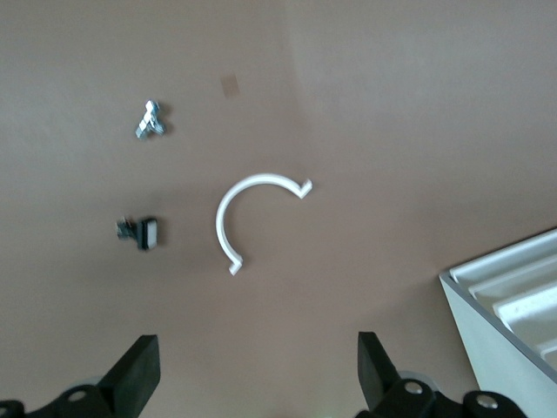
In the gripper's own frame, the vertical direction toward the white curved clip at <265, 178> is up.
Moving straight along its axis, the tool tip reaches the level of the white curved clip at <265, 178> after 38cm.
